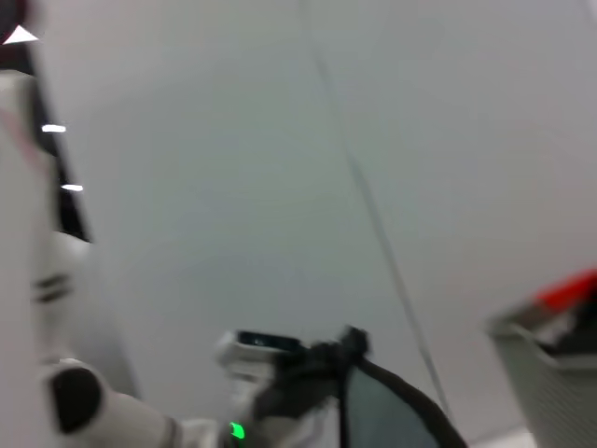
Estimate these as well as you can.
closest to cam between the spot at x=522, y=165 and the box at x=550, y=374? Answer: the box at x=550, y=374
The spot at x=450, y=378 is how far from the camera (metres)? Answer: 0.783 m
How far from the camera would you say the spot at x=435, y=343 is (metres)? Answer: 0.786 m
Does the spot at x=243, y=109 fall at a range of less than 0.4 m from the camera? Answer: no
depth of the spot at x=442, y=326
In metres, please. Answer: 0.788 m
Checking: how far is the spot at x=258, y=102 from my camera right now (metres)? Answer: 0.806 m
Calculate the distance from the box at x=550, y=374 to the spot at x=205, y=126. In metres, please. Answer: 0.539 m
